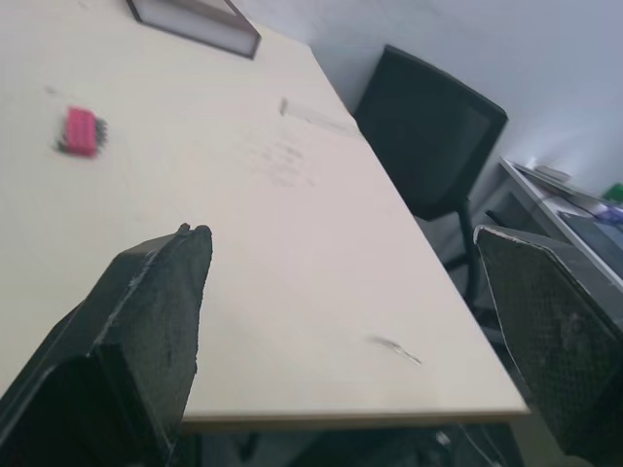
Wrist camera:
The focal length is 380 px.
What distance separates the point at (120,279) from the camera?
Answer: ~0.064 metres
Give me the range from the camera to the point at (487,103).
Answer: ~0.862 metres
Where along the depth axis is the point at (253,33), counting from the camera?
Answer: ~0.609 metres
Depth estimate for the point at (384,341), please.
Answer: ~0.269 metres
Please report the distance between the lens and the point at (375,28).
Answer: ~0.825 metres
The point at (384,341) to the point at (253,33), how far?
Answer: ~0.543 metres
Say how far the point at (351,34) is from the point at (487,103).
Answer: ~0.342 metres
